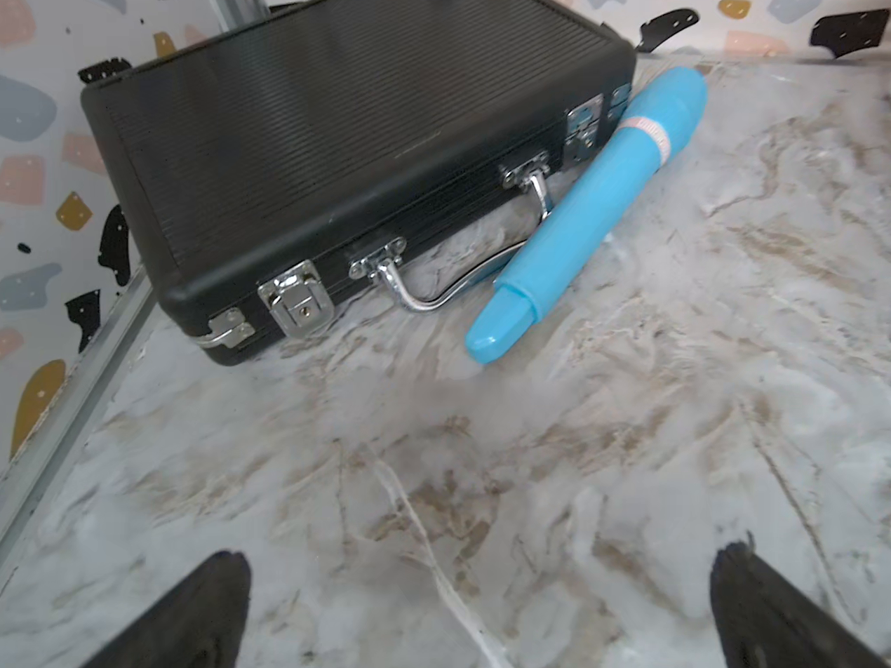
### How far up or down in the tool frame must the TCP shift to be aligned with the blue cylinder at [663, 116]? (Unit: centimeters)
5.3 cm up

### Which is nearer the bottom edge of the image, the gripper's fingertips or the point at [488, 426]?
The gripper's fingertips

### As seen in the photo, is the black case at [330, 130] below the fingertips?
No

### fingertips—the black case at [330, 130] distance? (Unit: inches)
About 9.0 in

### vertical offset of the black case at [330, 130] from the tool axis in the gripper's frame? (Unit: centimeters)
5.0 cm up

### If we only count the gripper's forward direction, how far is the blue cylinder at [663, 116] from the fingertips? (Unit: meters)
About 0.243 m

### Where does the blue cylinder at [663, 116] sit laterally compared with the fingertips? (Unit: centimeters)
11.1 cm right

